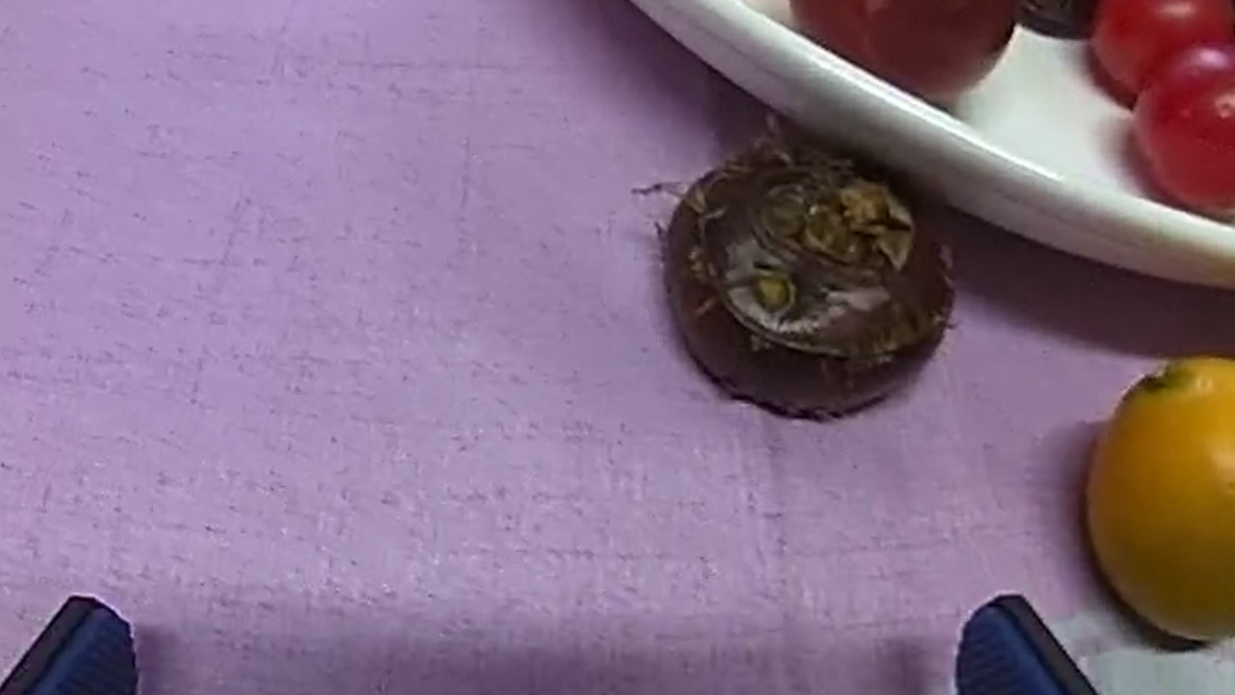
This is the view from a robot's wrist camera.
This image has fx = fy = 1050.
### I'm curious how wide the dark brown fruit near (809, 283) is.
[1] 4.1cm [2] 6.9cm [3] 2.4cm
[1] 4.1cm

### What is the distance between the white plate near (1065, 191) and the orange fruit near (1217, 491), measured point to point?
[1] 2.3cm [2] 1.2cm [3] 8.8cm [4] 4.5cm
[4] 4.5cm

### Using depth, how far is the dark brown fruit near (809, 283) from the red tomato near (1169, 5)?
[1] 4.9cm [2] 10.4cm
[2] 10.4cm

